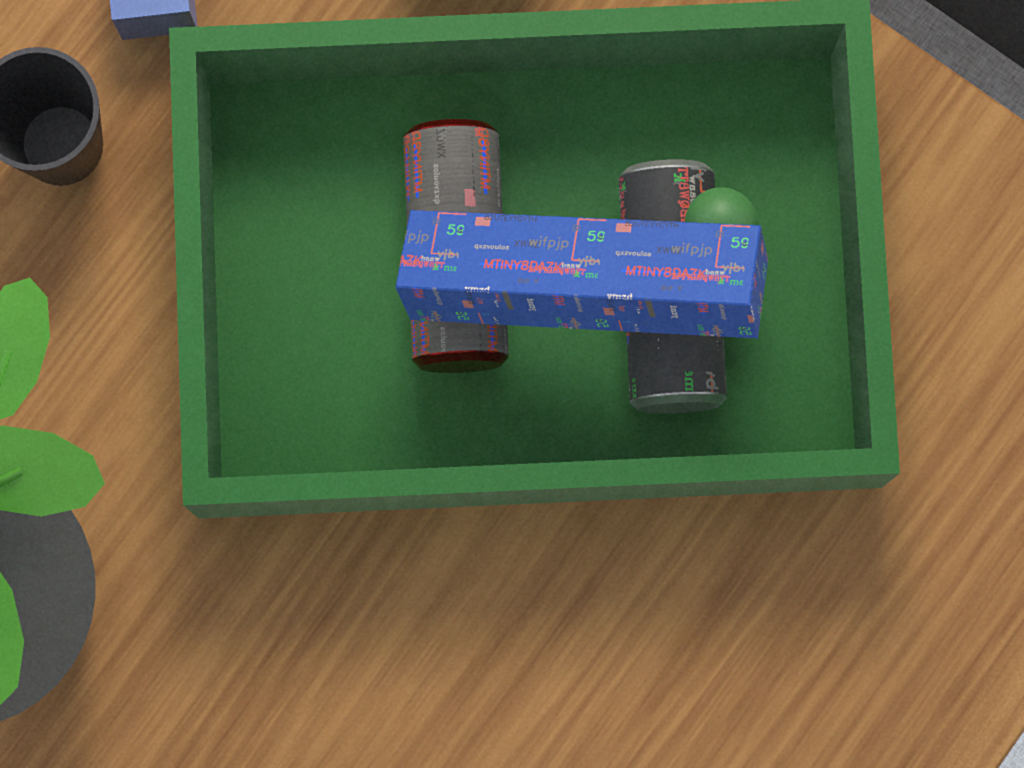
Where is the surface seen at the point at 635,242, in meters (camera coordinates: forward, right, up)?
(1.479, 0.064, 0.074)

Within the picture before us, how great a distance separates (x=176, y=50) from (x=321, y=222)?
13.1 centimetres

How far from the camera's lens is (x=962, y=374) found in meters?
1.587

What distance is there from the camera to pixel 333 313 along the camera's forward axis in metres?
1.589

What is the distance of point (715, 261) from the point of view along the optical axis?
146.5 cm

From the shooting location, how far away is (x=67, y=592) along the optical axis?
144.4 cm

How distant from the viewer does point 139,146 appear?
63.23 inches

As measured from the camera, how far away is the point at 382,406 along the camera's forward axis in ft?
5.190

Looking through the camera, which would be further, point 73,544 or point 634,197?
point 634,197

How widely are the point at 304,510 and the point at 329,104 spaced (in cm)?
23.3

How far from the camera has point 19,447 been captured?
122.3 cm

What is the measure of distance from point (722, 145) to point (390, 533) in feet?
0.944

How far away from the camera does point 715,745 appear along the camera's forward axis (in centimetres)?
155.9

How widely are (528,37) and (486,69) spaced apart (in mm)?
69

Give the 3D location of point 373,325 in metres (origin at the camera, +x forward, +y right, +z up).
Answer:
(1.588, -0.077, 0.033)

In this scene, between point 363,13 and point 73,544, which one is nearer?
point 73,544

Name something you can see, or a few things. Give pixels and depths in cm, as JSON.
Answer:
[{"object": "cup", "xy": [49, 116], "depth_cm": 160.4}]
